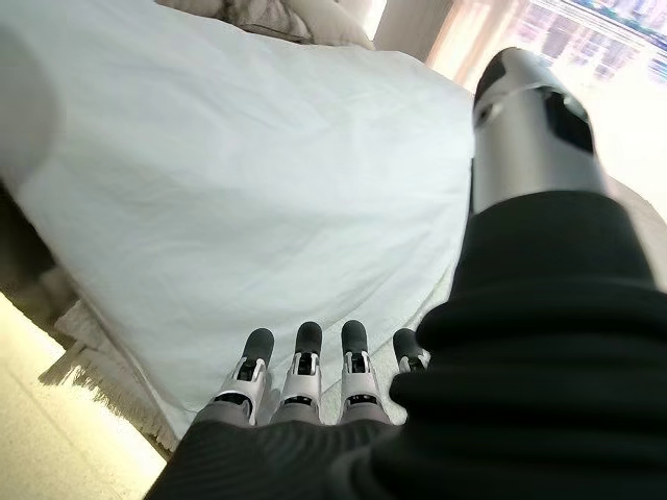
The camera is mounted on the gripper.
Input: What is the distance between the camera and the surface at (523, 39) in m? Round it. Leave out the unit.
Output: 2.3
